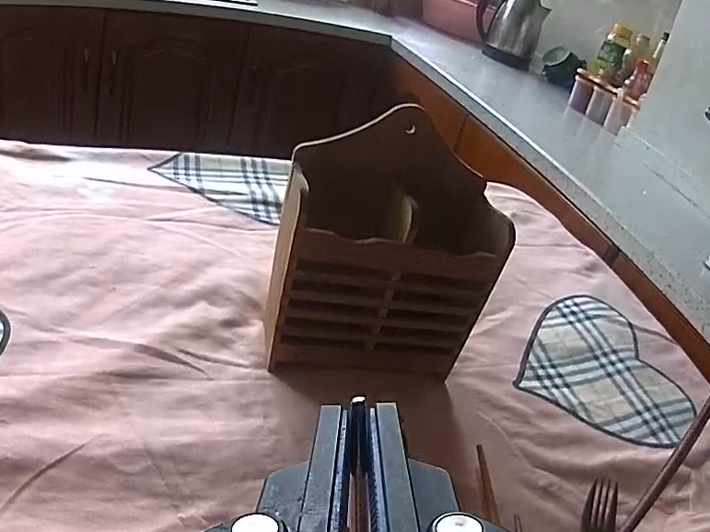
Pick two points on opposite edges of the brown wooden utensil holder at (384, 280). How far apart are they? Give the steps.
Physical size ≈ 18.8 cm
Edge pixels: (375, 370), (416, 106)
Apparent size = √((416 - 375)² + (370 - 106)²) = 267 px
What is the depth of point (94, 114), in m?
1.27
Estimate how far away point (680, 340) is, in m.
0.58
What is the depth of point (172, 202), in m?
0.54
